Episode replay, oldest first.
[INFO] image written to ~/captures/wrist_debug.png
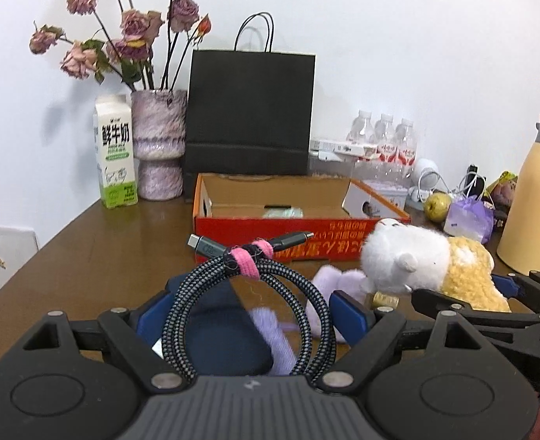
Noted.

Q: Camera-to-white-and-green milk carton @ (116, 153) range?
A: Roughly 20.4in
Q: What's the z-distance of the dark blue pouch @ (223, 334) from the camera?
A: Roughly 9.2in
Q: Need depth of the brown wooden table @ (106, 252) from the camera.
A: Roughly 15.3in
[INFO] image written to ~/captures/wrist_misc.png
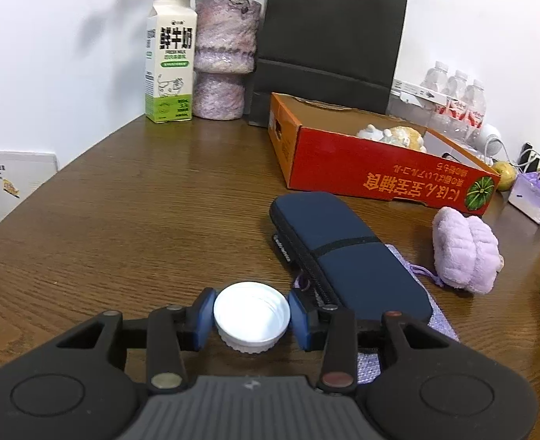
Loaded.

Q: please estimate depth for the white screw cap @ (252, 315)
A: Roughly 5.3in
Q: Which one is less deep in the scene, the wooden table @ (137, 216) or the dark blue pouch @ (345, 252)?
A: The dark blue pouch
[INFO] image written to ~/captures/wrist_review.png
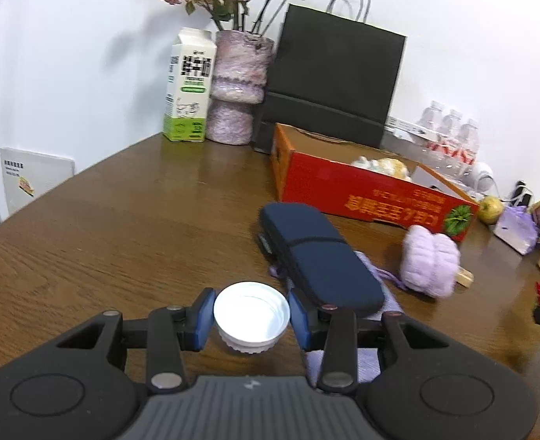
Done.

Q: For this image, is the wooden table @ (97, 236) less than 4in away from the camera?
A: No
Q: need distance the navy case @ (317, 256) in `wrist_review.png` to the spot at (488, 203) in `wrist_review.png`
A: Roughly 23.0in
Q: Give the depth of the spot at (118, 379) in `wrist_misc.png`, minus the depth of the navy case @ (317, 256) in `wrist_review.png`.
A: -6.7in
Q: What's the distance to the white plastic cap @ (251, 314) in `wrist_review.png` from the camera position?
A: Roughly 5.3in
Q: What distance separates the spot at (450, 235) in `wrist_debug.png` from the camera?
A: Roughly 21.8in
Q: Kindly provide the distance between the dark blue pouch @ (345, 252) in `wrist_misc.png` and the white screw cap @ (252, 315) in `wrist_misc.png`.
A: Roughly 3.1in
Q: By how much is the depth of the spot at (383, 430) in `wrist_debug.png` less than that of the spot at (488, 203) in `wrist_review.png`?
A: 19.8in
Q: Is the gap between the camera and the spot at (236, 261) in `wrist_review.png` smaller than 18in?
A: Yes
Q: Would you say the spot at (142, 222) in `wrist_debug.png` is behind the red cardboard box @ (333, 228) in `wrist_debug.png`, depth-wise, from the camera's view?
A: Yes
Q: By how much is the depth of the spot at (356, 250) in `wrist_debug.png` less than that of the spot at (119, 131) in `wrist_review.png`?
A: 11.2in
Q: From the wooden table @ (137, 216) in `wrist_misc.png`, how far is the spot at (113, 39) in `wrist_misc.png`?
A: Roughly 22.1in
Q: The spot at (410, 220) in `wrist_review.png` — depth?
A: Roughly 15.2in
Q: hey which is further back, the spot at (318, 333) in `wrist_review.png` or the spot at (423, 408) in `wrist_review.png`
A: The spot at (318, 333) in `wrist_review.png`
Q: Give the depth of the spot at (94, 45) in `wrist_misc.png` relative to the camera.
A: Roughly 20.3in
